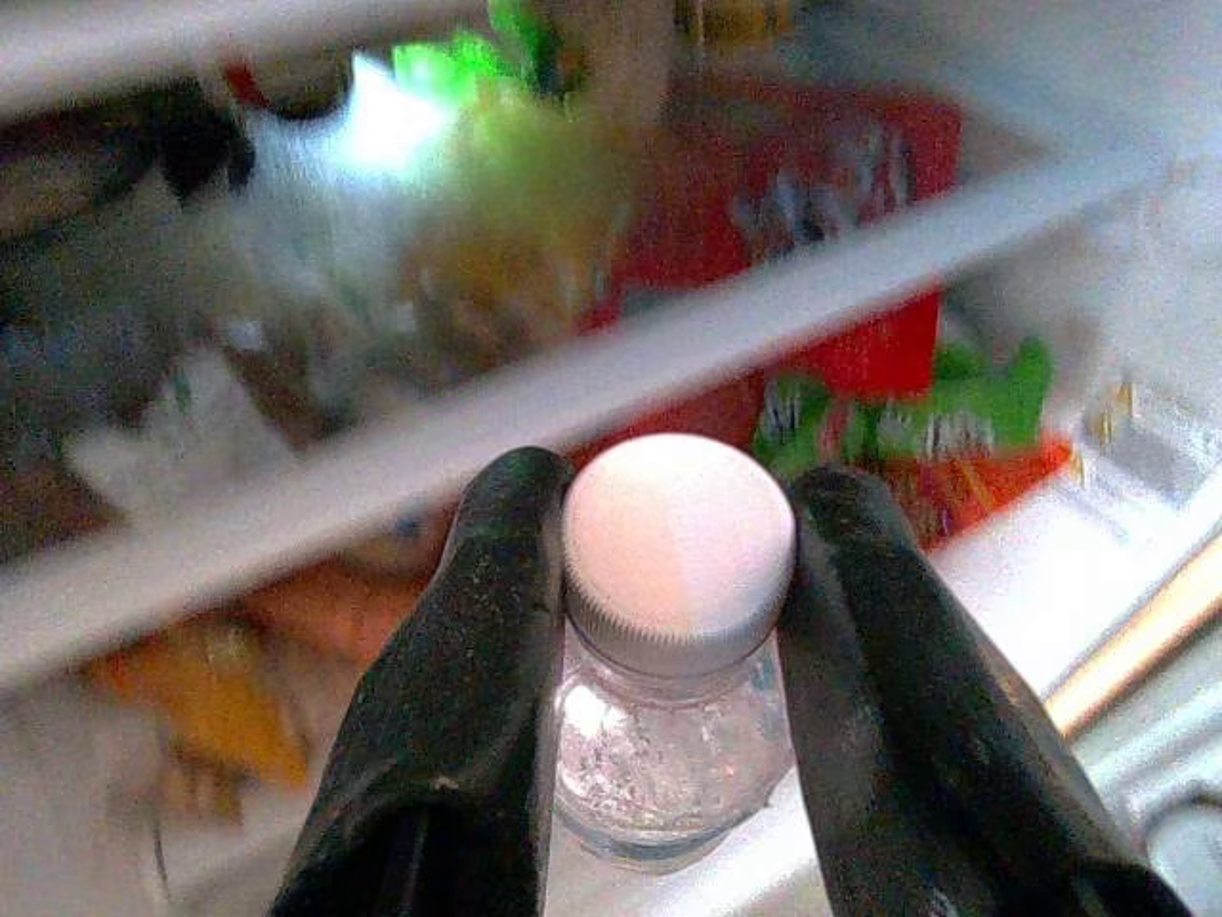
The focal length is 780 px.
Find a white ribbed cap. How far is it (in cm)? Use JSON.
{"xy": [676, 524], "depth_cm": 8.9}
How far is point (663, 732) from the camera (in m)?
0.104
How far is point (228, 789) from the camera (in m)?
0.295
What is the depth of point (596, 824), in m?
0.120
